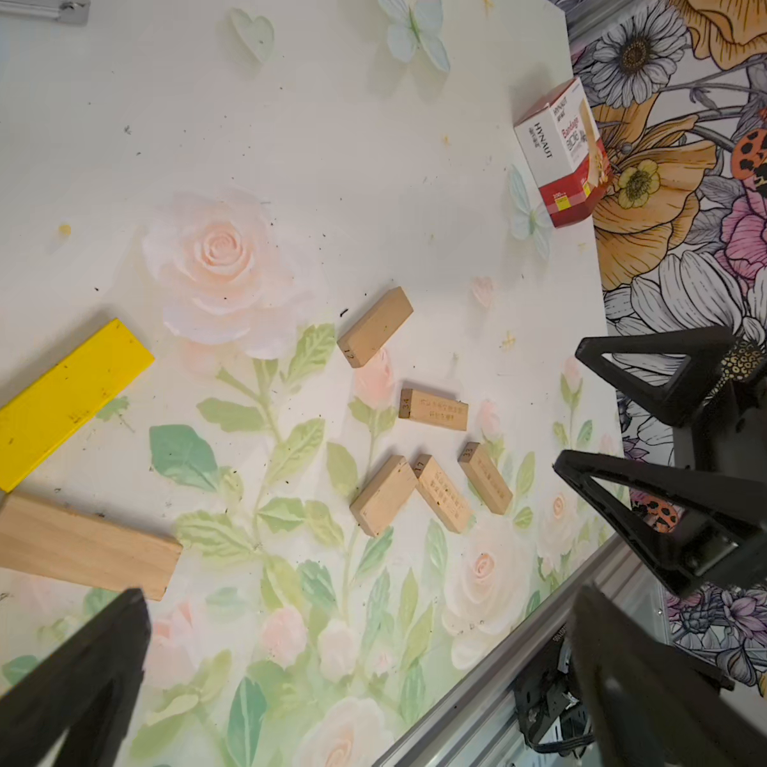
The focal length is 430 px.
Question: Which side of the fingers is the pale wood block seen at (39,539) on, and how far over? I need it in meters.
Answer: left 0.16

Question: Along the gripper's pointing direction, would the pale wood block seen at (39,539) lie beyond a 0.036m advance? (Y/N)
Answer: Y

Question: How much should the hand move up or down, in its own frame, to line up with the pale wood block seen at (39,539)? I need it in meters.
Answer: down 0.07

